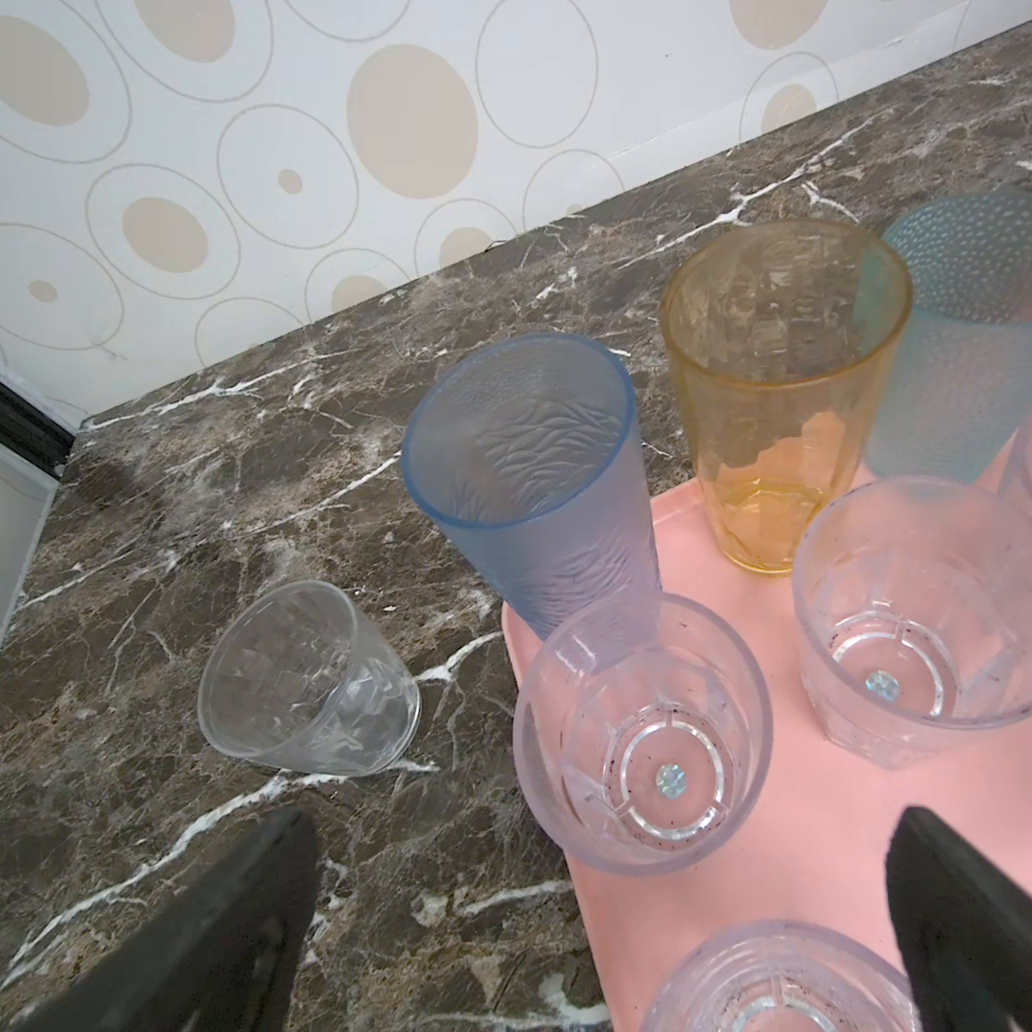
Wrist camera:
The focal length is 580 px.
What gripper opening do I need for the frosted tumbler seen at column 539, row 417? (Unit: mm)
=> 68 mm.
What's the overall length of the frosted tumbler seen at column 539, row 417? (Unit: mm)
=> 98 mm.
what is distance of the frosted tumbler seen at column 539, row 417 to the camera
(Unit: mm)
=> 231 mm.
